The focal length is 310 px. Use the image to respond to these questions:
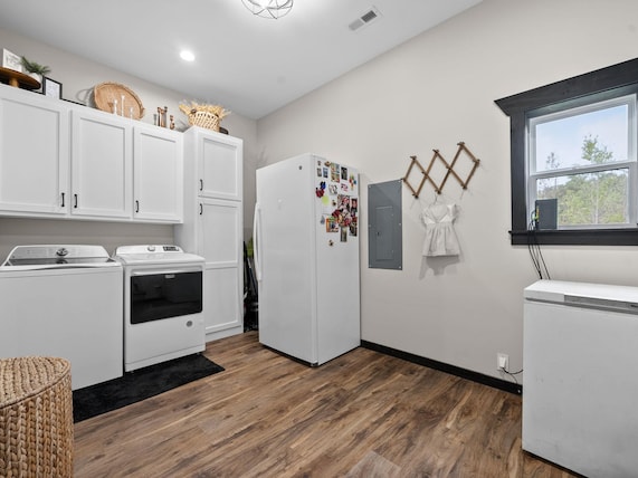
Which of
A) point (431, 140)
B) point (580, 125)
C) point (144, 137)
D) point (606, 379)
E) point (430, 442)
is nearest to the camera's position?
point (606, 379)

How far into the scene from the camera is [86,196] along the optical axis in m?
2.68

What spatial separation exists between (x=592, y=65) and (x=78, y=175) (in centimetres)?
382

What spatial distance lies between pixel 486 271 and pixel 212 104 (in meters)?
3.61

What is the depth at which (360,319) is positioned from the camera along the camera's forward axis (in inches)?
121

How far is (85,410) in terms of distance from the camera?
196 centimetres

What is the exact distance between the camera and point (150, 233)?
3317 millimetres

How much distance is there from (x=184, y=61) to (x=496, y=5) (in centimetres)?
272

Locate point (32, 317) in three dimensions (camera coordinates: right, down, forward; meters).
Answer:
(-1.92, 0.53, 2.07)

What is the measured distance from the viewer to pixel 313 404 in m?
2.01

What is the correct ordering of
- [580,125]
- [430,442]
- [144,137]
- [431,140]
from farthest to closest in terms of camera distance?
[144,137] > [431,140] > [580,125] > [430,442]

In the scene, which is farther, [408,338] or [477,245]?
[408,338]

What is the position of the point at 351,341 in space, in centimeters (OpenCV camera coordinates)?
(32, 99, 295)

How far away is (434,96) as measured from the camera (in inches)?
99.0

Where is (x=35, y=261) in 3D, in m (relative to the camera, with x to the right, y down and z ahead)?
(-2.22, 0.18, 2.41)

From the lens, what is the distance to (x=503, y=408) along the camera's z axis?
1.93 meters

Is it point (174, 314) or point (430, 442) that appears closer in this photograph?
point (430, 442)

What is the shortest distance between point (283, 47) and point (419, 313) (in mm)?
2665

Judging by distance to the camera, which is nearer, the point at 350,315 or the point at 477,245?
the point at 477,245

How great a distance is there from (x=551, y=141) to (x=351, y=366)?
2.26m

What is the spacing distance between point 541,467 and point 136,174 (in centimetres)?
363

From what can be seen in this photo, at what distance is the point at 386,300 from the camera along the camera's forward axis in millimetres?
2857

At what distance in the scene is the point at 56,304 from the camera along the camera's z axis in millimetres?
2149
